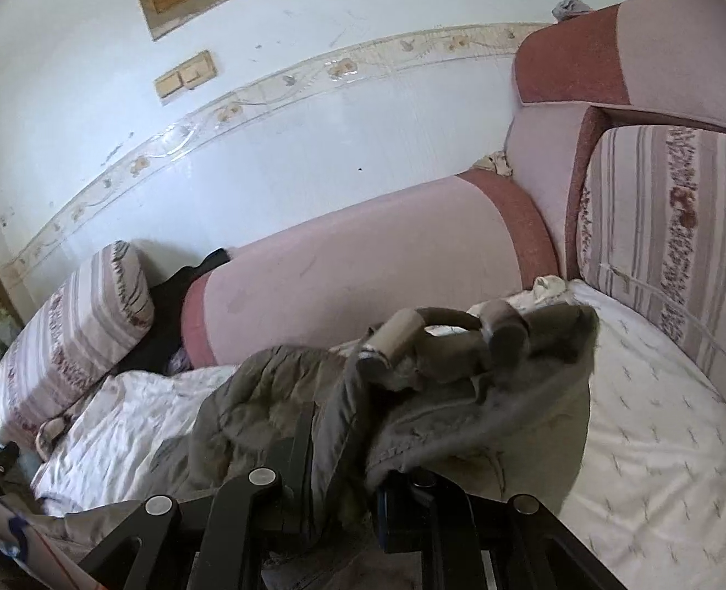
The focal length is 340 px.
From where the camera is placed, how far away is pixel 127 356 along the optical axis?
68.6cm

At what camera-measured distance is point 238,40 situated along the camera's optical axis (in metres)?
0.629

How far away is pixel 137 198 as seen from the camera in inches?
30.51

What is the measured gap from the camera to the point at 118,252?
2.298 feet

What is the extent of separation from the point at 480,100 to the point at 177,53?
78.3cm

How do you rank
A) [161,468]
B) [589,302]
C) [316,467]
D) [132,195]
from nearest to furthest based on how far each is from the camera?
[316,467], [161,468], [589,302], [132,195]

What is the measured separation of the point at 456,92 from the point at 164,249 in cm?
88.9

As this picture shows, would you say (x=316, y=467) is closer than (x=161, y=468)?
Yes

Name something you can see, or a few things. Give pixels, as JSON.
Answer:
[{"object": "jacket", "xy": [452, 411]}]

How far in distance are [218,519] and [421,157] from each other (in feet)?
2.773

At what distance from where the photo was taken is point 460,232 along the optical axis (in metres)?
0.602

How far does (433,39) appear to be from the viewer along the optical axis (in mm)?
652

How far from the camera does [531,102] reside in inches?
25.94

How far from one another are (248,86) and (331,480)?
0.875 meters

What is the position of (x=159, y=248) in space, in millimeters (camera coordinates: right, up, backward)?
(-578, 146, -842)

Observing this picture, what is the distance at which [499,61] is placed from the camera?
0.672 m

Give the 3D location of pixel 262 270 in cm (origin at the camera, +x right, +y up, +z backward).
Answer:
(-20.1, 5.1, -66.1)

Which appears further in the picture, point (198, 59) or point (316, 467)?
point (198, 59)
